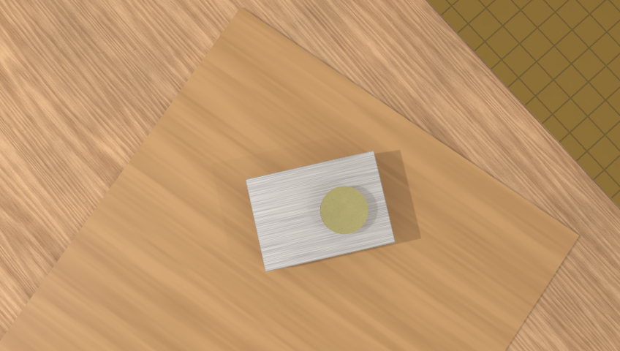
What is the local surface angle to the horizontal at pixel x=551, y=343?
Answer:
Around 0 degrees.
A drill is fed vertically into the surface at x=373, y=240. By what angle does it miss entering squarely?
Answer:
Around 0 degrees.
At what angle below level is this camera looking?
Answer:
Around 85 degrees.
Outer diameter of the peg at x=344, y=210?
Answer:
Around 0.03 m.
